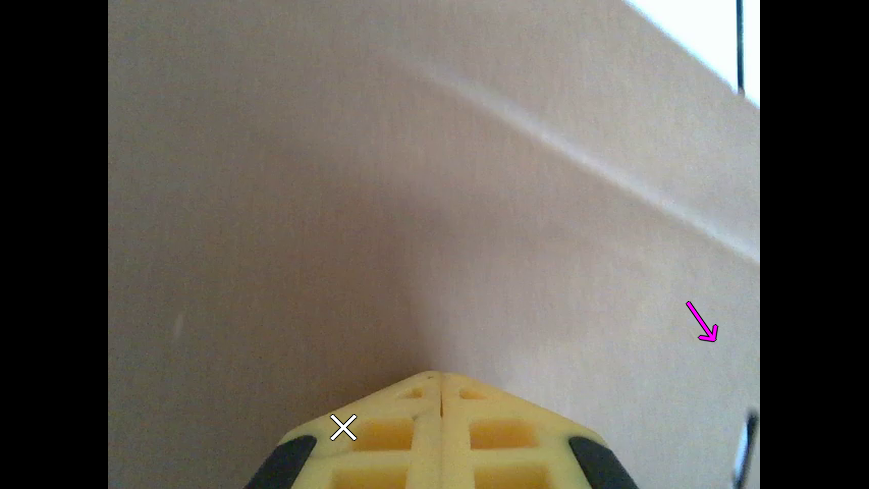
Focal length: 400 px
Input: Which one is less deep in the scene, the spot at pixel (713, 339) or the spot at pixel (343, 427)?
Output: The spot at pixel (343, 427).
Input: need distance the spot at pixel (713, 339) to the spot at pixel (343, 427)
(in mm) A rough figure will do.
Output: 137mm.
